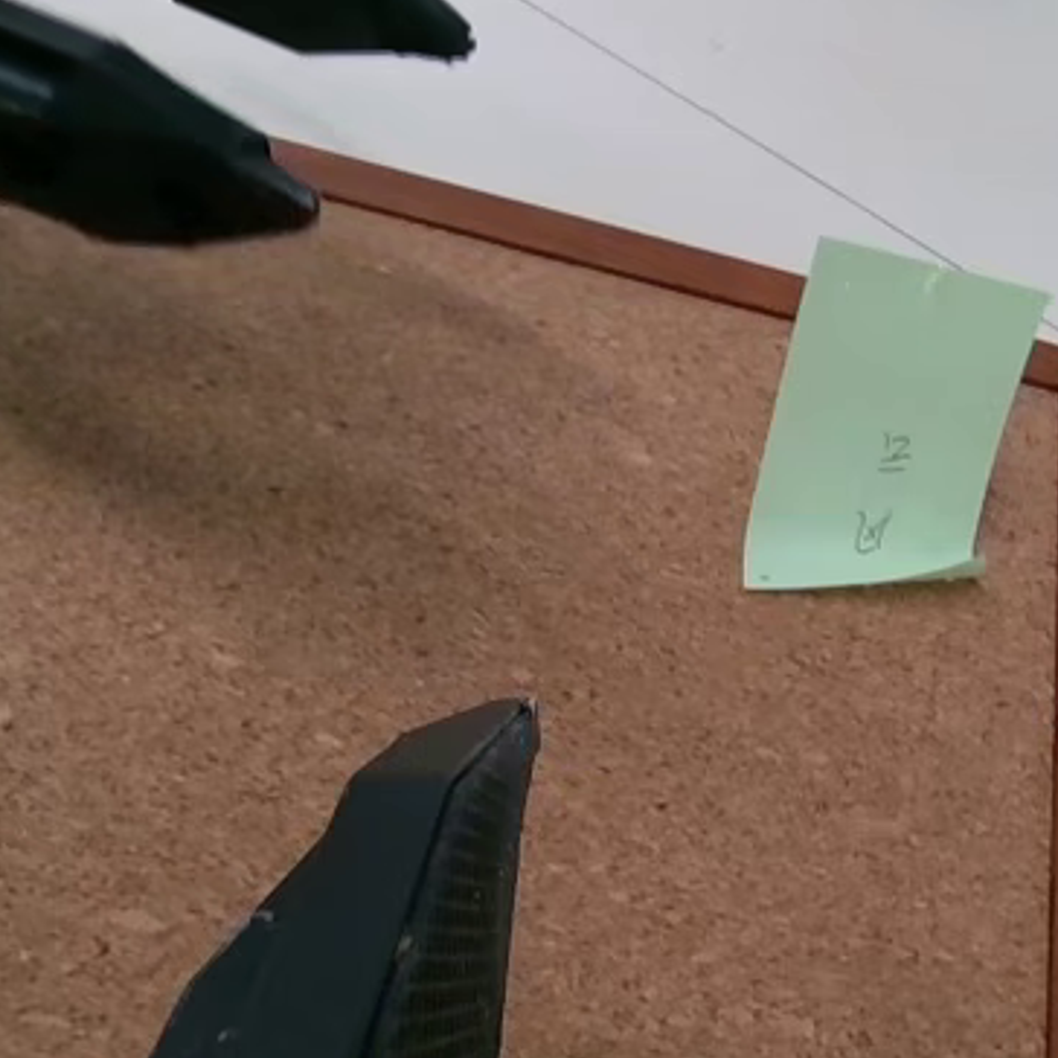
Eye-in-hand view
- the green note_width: 47mm
